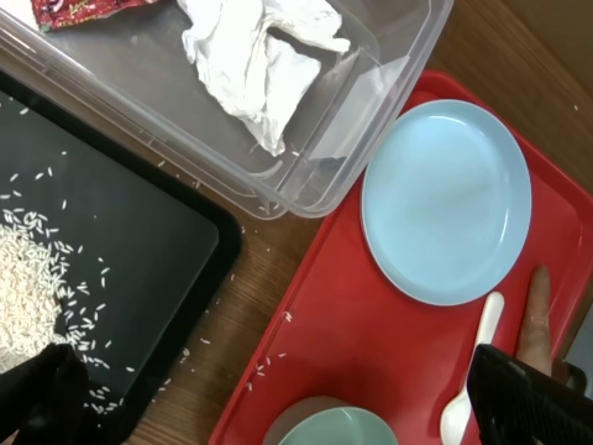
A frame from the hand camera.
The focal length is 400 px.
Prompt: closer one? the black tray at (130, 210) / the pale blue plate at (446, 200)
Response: the black tray

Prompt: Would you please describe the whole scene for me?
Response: A wooden surface holds a black tray with a pile of white rice grains, a red tray with a light blue plate, a white spoon and a pale green cup, and a clear plastic container. The container has a crumpled white item and a red packet in it, and some grains are scattered over the table and the red tray. Dark gripper parts show at the lower edges.

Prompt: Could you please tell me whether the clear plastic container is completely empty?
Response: No, it isn't.

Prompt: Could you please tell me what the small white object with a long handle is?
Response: It is a white spoon.

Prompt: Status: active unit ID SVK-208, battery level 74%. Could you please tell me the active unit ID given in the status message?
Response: The active unit ID is SVK-208.

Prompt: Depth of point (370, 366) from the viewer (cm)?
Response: about 36.5 cm

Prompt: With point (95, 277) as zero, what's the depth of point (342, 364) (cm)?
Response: about 7.2 cm

